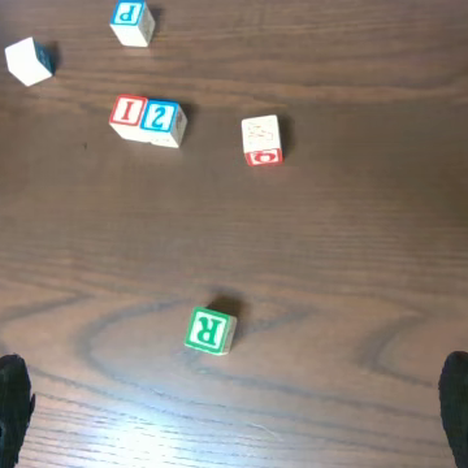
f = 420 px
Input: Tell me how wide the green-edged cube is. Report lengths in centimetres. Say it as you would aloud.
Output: three centimetres
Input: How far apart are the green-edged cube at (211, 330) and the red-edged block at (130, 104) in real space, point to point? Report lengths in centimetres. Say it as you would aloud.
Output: twenty-one centimetres
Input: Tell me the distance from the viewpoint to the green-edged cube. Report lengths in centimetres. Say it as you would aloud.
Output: thirty-one centimetres
